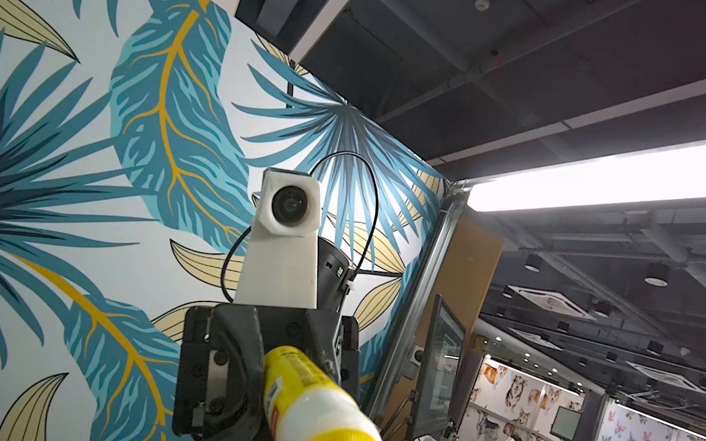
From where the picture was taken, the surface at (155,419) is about 65.7 cm away.
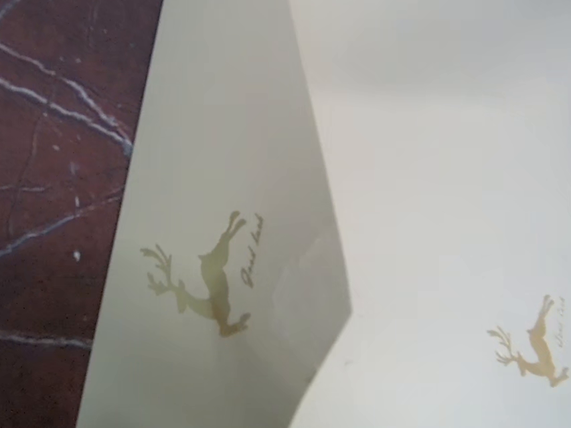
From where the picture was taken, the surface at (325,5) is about 13.7 cm away.
